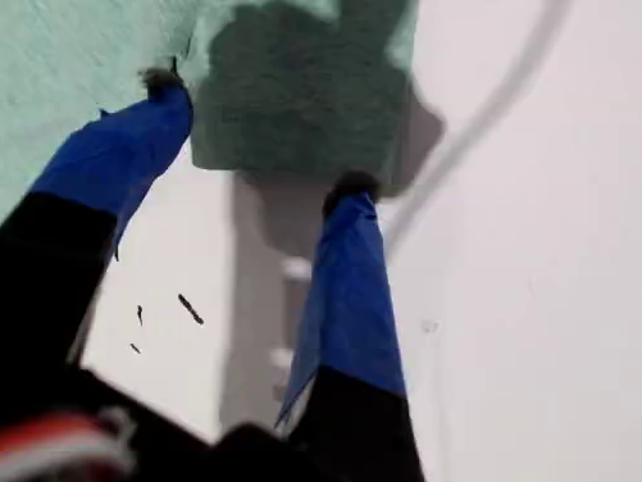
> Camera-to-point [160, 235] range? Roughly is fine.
28 cm
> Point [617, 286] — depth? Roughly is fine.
25 cm
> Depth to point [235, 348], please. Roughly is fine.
30 cm
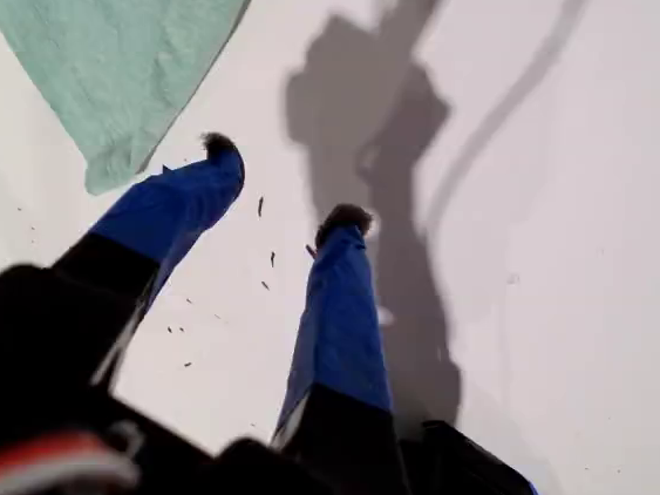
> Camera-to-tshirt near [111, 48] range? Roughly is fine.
31 cm
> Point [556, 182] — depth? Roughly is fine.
27 cm
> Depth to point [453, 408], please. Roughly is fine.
32 cm
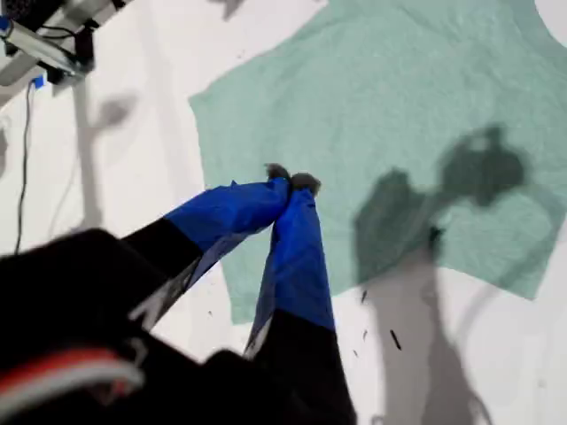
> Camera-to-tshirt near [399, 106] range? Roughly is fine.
38 cm
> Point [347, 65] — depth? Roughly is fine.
41 cm
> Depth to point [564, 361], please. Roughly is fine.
32 cm
